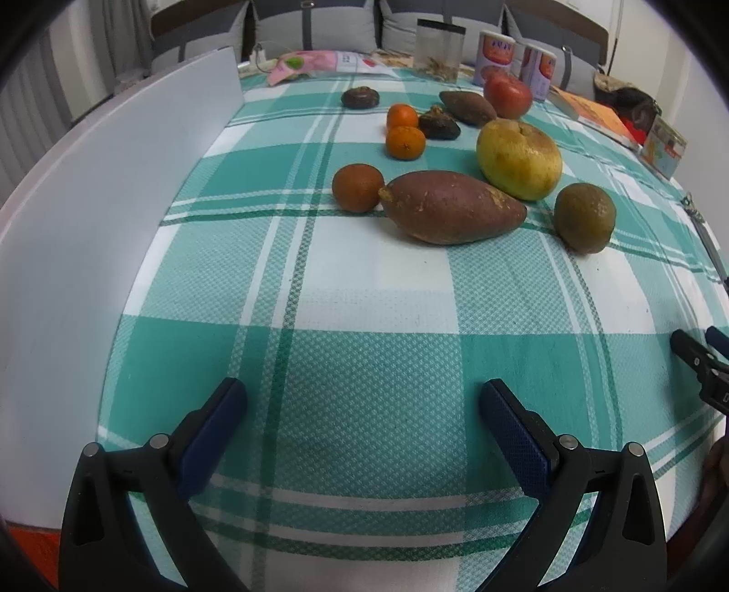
Prompt: Please report the distance between the lens and the brown round fruit seen at x=358, y=188. Use a full sentence.
Response: The distance from the camera to the brown round fruit seen at x=358, y=188 comes out to 150 mm.

Prompt: hey which is further back, the point at x=433, y=112 or the big sweet potato seen at x=451, y=207
Use a full sentence.
Response: Of the point at x=433, y=112 and the big sweet potato seen at x=451, y=207, the one sitting further away is the point at x=433, y=112.

Prompt: does the greenish-brown pear seen at x=584, y=217 sit closer to the lens than the red apple seen at x=507, y=94 does
(yes/no)
Response: Yes.

Prompt: In this image, which is closer: the point at x=165, y=270 or the smaller sweet potato seen at x=467, y=107? Use a full sentence.
Response: In the depth comparison of the point at x=165, y=270 and the smaller sweet potato seen at x=467, y=107, the closer one is the point at x=165, y=270.

Prompt: Give the depth of the green-and-white checked cloth seen at x=365, y=296 relative to the camera. Use a full sentence.
Response: The depth at the green-and-white checked cloth seen at x=365, y=296 is 134 mm.

Prompt: Depth of the point at x=341, y=136 minus depth of the yellow pear seen at x=520, y=160? Use a full sentence.
Response: The point at x=341, y=136 is farther from the camera than the yellow pear seen at x=520, y=160 by 79 mm.

Prompt: which one is more distant the point at x=179, y=155 or the point at x=229, y=328
Use a full sentence.
Response: Checking the point at x=179, y=155 against the point at x=229, y=328, the farther from the camera turns out to be the point at x=179, y=155.

Prompt: Could you estimate how far the point at x=318, y=186 is from the camera? Use a full sentence.
Response: The distance between the lens and the point at x=318, y=186 is 182 mm.

